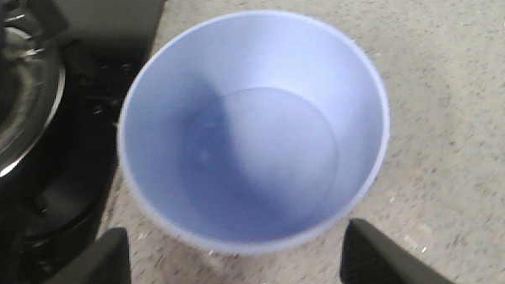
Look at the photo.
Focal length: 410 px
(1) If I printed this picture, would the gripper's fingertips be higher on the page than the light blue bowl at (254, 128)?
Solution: no
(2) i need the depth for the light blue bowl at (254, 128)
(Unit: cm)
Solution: 29.0
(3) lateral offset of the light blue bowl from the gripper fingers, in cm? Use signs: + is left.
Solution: -1.4
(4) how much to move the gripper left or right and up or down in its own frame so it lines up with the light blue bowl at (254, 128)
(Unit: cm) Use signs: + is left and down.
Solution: -1.4, 2.3
